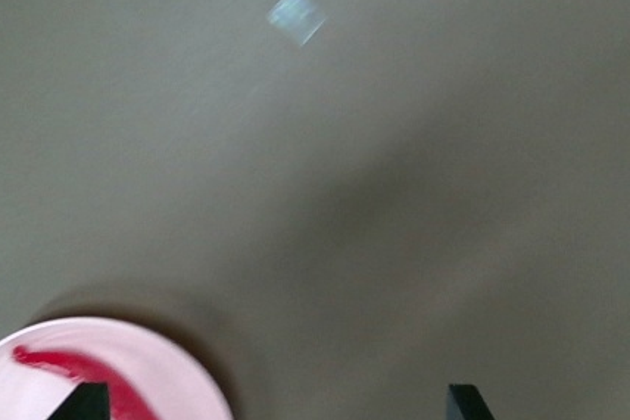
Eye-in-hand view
In the gripper frame, where vertically is the pink plate at (3,398) compared with the gripper's line of pointing?
A. down by 0.115 m
B. up by 0.115 m
Answer: A
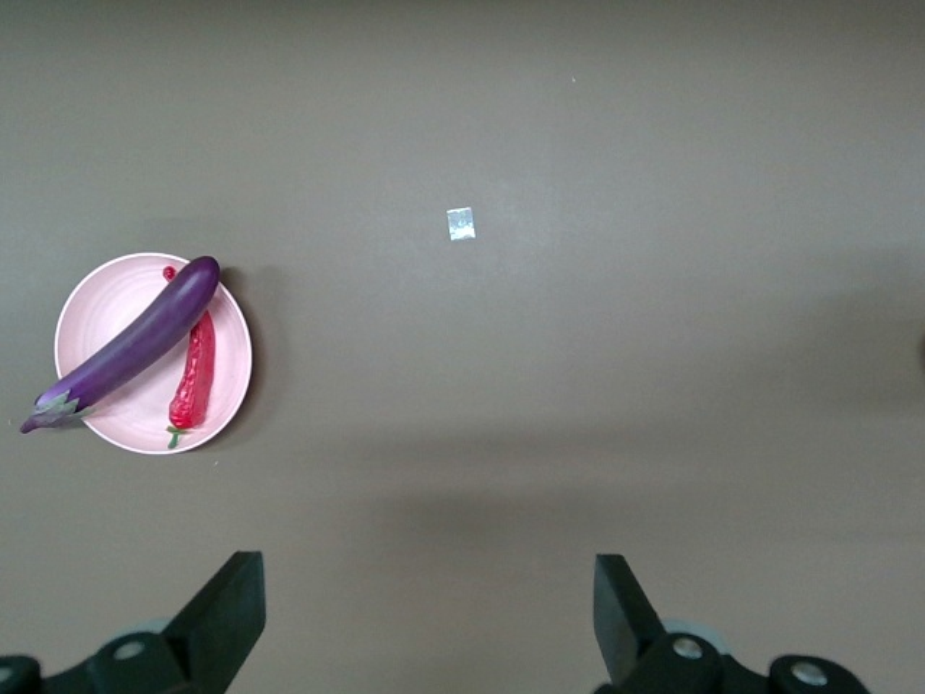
In the gripper frame, where vertically is the purple eggplant at (178,307) compared with the gripper's line of pointing?
A. down by 0.074 m
B. up by 0.074 m
Answer: B
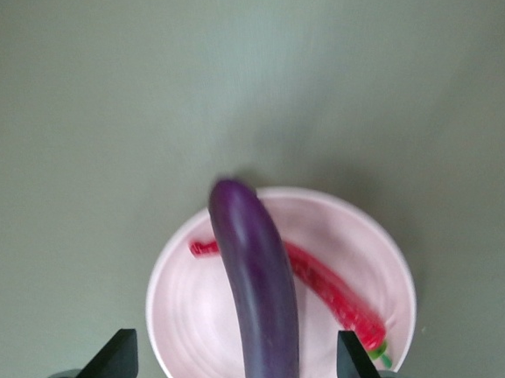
In the gripper frame, where vertically is the purple eggplant at (248,238) compared with the gripper's line of pointing?
A. up by 0.041 m
B. down by 0.041 m
Answer: A
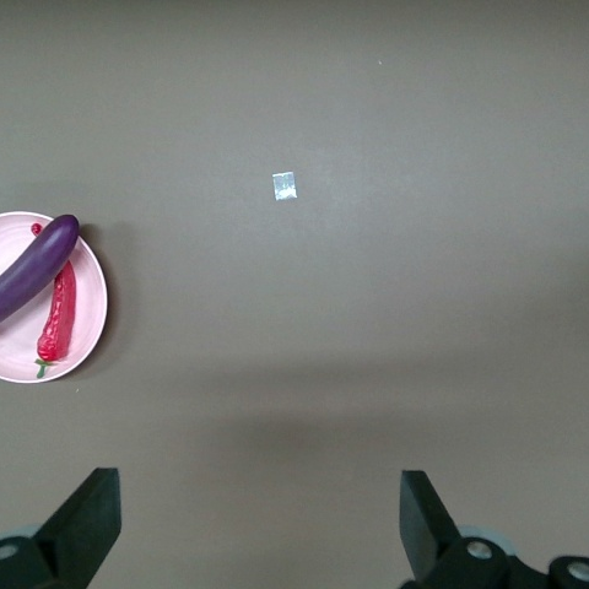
In the gripper frame, where vertically is the purple eggplant at (49,250) compared with the gripper's line of pointing?
A. down by 0.084 m
B. up by 0.084 m
Answer: B
